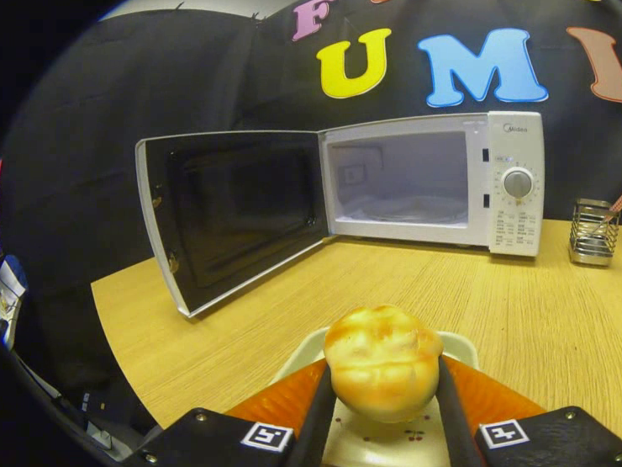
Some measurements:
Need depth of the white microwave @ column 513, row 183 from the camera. roughly 0.284 m
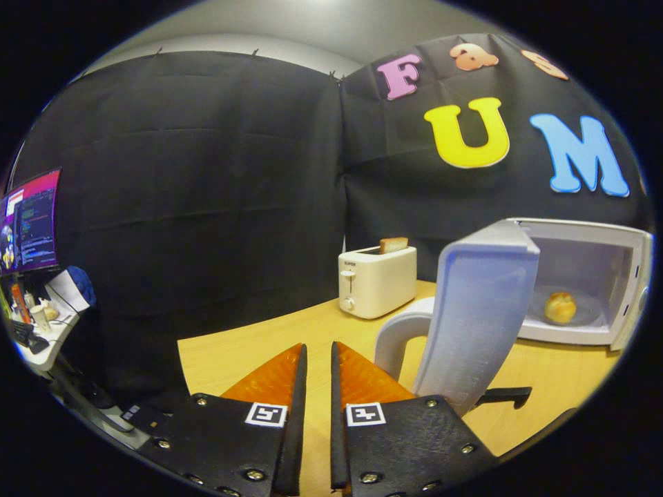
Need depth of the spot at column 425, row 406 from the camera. roughly 0.057 m
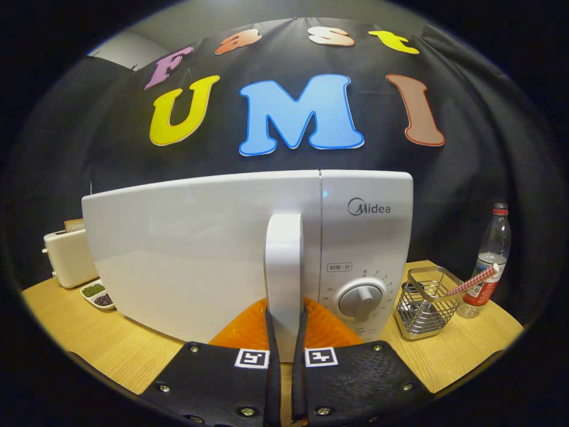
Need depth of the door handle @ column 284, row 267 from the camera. roughly 0.102 m
